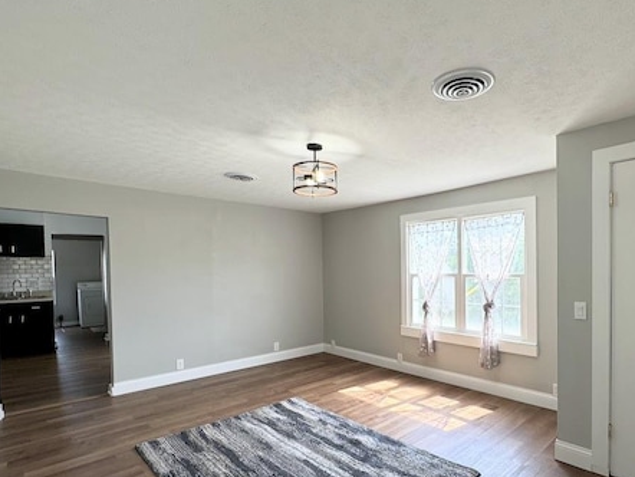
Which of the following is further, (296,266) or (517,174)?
(296,266)

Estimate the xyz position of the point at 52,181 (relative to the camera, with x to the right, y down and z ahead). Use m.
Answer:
(-2.76, -0.55, 4.37)

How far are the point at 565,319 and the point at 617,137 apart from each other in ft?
4.28

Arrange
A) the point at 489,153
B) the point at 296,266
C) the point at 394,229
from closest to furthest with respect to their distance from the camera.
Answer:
the point at 489,153 → the point at 394,229 → the point at 296,266

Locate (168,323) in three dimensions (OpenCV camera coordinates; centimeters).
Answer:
(-187, 114, 490)

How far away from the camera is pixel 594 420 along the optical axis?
2.21 m

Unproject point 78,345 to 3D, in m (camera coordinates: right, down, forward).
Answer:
(-4.51, 2.12, 7.48)

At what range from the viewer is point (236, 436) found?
315 centimetres

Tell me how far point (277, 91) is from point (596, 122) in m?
2.13

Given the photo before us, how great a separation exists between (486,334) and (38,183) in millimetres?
5072

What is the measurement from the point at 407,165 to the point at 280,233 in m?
2.95

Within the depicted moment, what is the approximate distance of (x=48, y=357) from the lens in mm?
6624

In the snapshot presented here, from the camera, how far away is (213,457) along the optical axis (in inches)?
110

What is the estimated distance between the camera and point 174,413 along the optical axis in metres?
3.79

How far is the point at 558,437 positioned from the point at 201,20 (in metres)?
3.36

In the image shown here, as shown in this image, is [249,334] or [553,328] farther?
[249,334]

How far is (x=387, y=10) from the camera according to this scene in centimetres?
147

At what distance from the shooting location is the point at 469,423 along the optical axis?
10.2ft

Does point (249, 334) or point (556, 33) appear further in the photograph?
point (249, 334)

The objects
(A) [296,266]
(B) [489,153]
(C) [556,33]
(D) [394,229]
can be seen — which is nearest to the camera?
(C) [556,33]

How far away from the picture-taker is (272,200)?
538cm

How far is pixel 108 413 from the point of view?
389 centimetres

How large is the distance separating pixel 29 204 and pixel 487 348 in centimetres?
512
